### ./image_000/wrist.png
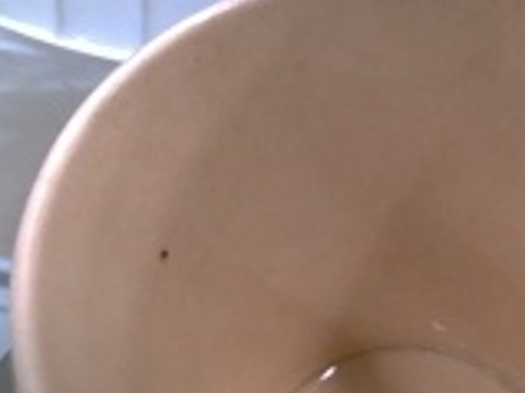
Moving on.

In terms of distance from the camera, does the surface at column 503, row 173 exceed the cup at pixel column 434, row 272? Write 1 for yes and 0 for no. 0
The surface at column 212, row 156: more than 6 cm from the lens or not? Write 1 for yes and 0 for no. 1
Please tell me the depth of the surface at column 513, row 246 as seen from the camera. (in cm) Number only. 12.9
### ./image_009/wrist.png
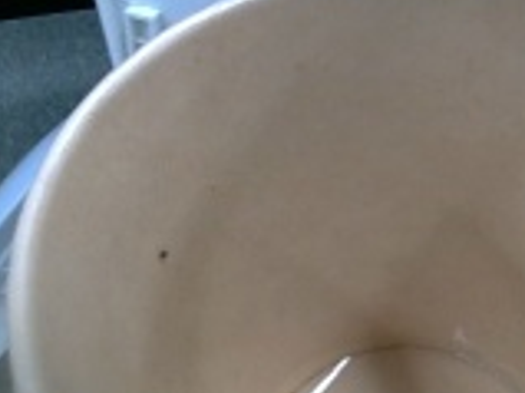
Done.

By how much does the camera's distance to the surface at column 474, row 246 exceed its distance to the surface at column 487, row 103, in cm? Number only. 3.1
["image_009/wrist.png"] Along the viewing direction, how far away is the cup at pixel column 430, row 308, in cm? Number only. 15.7
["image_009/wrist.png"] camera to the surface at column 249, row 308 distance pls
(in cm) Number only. 13.2
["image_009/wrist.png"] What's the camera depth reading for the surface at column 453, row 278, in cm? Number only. 14.8
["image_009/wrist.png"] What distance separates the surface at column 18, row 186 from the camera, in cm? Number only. 17.1
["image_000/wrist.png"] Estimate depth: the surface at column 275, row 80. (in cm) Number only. 10.3
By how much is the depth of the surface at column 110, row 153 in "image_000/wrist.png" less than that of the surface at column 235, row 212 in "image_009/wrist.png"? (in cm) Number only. 2.9
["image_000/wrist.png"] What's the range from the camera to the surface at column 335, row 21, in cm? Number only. 9.9
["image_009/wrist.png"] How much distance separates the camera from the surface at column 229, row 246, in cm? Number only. 11.8
